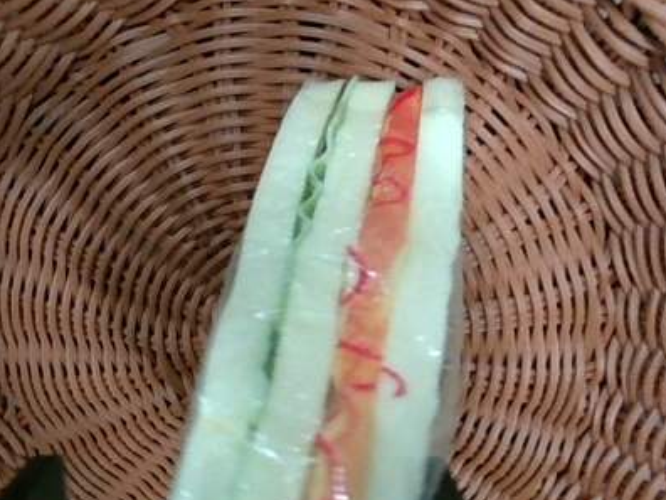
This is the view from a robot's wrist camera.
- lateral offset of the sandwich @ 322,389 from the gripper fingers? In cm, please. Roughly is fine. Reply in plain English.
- In the left-right direction, the sandwich @ 322,389 is displaced from the claw by 2 centimetres to the right.
